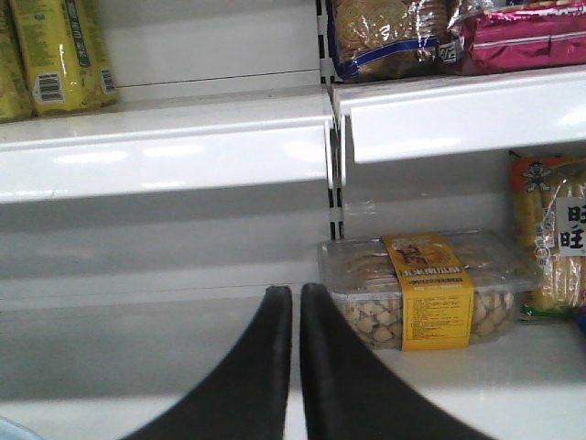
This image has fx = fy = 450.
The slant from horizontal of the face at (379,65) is 82 degrees.
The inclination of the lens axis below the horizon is 21 degrees.
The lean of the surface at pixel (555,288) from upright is 18 degrees.
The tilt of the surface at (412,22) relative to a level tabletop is 75 degrees.
